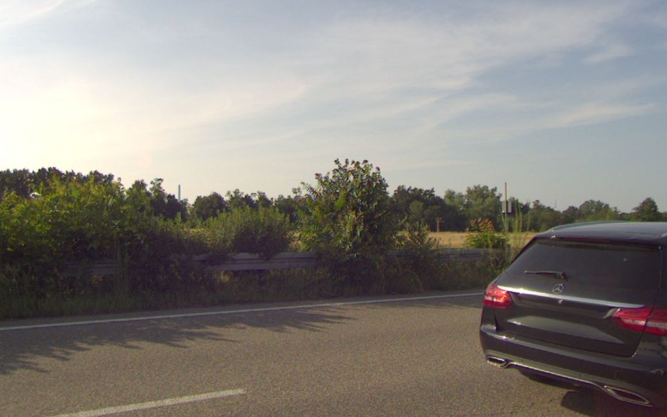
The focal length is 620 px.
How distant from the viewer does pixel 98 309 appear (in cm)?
843

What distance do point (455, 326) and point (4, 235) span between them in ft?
24.1

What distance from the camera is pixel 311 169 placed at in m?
13.2

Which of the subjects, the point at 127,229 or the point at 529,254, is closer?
the point at 529,254

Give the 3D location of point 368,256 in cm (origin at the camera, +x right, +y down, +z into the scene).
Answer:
(61, 84, 1157)

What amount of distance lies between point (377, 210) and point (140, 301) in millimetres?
5421

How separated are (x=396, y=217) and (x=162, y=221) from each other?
228 inches

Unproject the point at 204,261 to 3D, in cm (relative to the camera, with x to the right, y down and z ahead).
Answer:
(-227, 89, 1068)

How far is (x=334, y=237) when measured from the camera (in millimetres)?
11293

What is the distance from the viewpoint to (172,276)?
10087mm

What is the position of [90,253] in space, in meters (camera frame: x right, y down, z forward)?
(-3.83, 0.68, 9.36)

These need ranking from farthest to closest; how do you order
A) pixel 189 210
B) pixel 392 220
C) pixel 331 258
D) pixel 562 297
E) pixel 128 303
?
1. pixel 392 220
2. pixel 331 258
3. pixel 189 210
4. pixel 128 303
5. pixel 562 297

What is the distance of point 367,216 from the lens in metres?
12.3

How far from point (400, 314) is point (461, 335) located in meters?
0.62

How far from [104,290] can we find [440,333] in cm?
657

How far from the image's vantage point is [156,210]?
10.6 meters

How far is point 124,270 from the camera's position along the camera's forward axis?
9520 mm

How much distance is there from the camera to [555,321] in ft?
12.1

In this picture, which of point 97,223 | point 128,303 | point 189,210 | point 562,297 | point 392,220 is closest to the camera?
point 562,297

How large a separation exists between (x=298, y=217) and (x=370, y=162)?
2143 millimetres

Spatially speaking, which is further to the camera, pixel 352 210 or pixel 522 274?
pixel 352 210

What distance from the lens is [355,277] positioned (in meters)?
11.6
